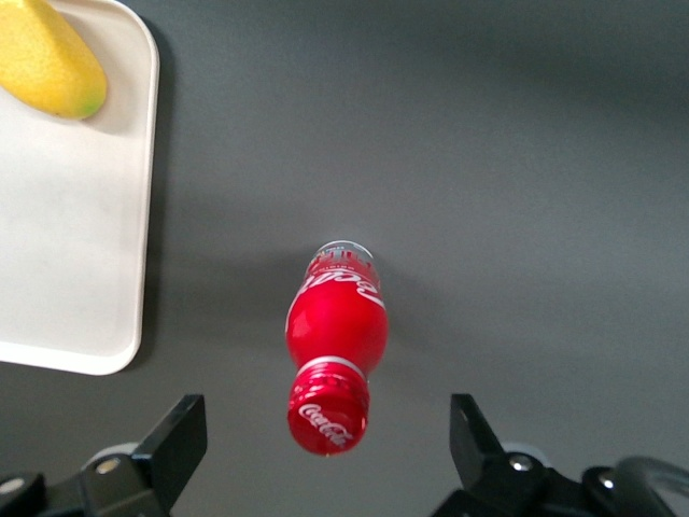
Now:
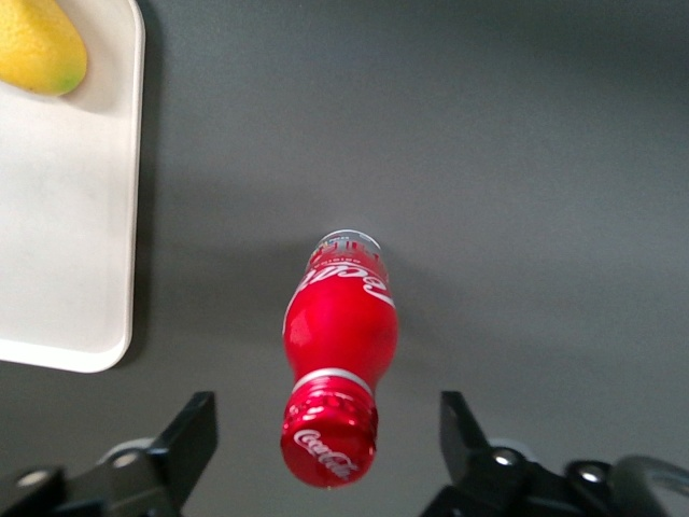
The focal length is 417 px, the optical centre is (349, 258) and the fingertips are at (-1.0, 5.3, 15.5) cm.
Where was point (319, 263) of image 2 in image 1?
[317, 270]
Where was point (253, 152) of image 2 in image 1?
[256, 170]
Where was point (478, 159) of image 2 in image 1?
[462, 176]
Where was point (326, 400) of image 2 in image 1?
[325, 380]
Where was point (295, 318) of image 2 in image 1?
[297, 317]
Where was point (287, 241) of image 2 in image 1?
[287, 251]
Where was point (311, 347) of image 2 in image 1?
[311, 339]
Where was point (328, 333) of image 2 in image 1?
[326, 327]
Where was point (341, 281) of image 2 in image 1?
[337, 285]
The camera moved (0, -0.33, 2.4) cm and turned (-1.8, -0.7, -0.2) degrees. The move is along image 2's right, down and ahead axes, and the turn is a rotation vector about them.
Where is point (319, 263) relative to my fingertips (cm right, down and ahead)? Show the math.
In image 1: (317, 270)
Lens distortion: small
Without the rotation = (317, 270) rotated by (1.8, 0.7, 0.2) degrees = (322, 257)
Shift in y = 257 - 263 = -6 px, too small to triangulate
Depth by eye ≈ 22.3 cm
Right of the camera = (x - centre x) × depth / focal length = (319 - 349) × 22.3 / 417 = -1.6 cm
Down from the camera = (y - centre y) × depth / focal length = (263 - 258) × 22.3 / 417 = 0.3 cm
Offset = (right, down, depth) - fingertips = (-1.6, 0.3, 22.3) - (-1.0, 5.3, 15.5) = (-0.6, -5.0, 6.8) cm
Between the fingers? no
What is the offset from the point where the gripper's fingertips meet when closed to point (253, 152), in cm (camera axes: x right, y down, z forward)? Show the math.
In image 1: (256, 170)
Lens distortion: small
Without the rotation = (256, 170) rotated by (1.8, 0.7, 0.2) degrees = (261, 156)
Shift in x = 261 - 253 = 8 px, too small to triangulate
Depth by eye ≈ 27.1 cm
Right of the camera = (x - centre x) × depth / focal length = (253 - 349) × 27.1 / 417 = -6.2 cm
Down from the camera = (y - centre y) × depth / focal length = (152 - 258) × 27.1 / 417 = -6.9 cm
Offset = (right, down, depth) - fingertips = (-6.2, -6.9, 27.1) - (-1.0, 5.3, 15.5) = (-5.2, -12.2, 11.6) cm
Between the fingers? no
